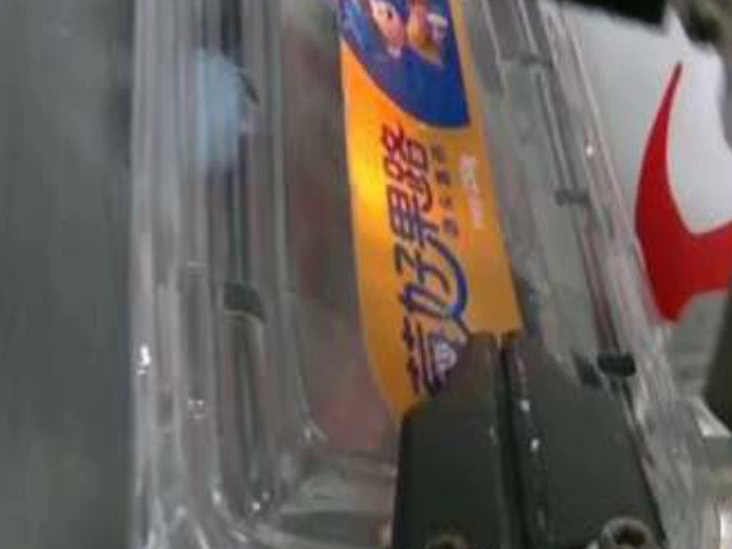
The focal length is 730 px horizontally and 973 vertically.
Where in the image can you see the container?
(213, 225)

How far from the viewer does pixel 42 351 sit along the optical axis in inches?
4.70

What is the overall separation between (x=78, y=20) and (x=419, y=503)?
10.0 centimetres

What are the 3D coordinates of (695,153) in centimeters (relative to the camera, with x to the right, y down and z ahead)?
(12.5, -3.5, 27.0)

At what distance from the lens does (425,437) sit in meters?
0.11

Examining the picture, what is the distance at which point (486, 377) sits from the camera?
122 millimetres

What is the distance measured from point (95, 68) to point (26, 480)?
64 millimetres

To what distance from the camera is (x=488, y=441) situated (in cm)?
10.7

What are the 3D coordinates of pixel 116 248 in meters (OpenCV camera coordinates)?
(-0.045, -0.003, 0.137)

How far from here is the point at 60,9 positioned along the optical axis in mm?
147

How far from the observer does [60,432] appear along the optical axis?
117mm

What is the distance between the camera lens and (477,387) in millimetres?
119

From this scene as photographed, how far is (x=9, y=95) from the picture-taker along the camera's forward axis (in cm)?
13.2
